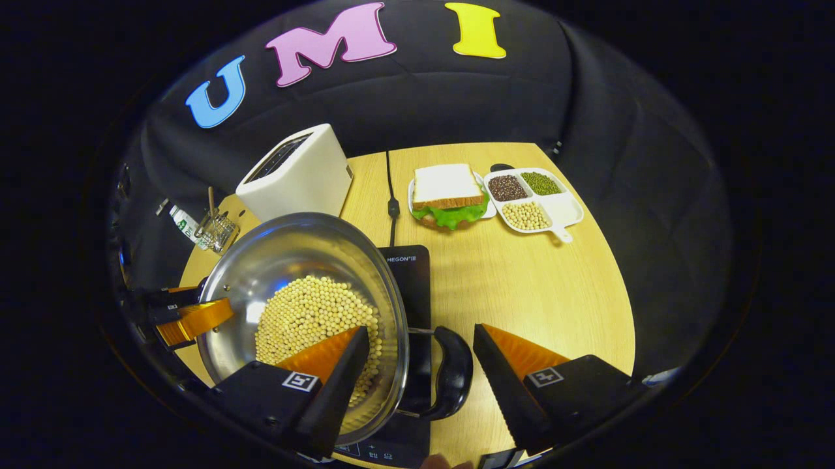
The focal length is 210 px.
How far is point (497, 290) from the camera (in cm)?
24.8
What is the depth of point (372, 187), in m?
0.43
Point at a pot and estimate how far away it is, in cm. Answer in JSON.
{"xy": [303, 245], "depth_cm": 21.2}
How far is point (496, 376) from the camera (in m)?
0.09
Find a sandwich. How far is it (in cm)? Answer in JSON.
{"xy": [451, 199], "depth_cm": 29.1}
